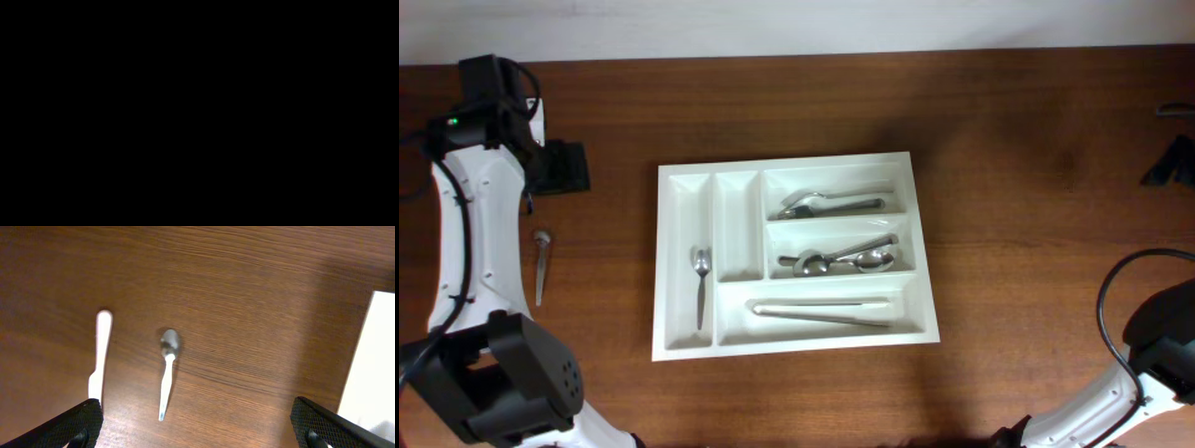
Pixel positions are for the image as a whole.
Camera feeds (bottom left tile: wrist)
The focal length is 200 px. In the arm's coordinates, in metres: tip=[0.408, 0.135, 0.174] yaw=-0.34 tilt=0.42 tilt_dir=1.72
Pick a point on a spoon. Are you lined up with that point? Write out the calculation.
Spoon: at (166, 371)
Going straight down, the gripper lands at: (225, 351)
Offset right in the picture ≈ -0.084 m
Offset up in the picture ≈ -0.032 m
Picture right, in the arm's axes = (cos(yaw), sin(yaw)) = (cos(-0.34), sin(-0.34)) = (0.943, -0.333)
Picture up, in the arm's axes = (-sin(yaw), cos(yaw)) = (0.333, 0.943)
Move = offset right × picture right + offset up × picture up = -0.084 × (0.943, -0.333) + (-0.032) × (0.333, 0.943) = (-0.090, -0.002) m
Goal = tip + move = (0.408, 0.135) + (-0.090, -0.002) = (0.318, 0.133) m
Distance to move = √((-0.090)² + (-0.002)²) = 0.090 m
Lined up (within 0.02 m)? 0.090 ≥ 0.02, so no
